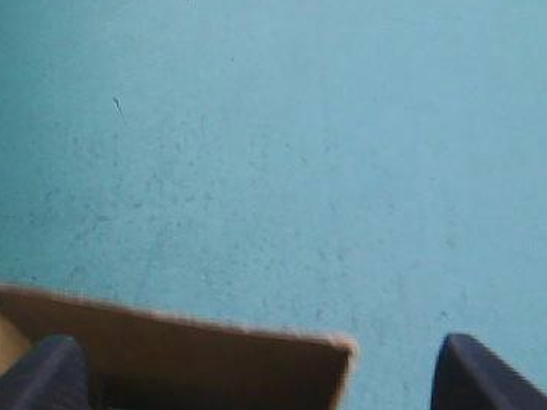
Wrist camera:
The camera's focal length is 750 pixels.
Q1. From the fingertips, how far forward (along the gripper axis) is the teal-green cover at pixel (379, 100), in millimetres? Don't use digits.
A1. three hundred thirty-nine millimetres

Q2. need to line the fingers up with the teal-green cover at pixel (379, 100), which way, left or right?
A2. right

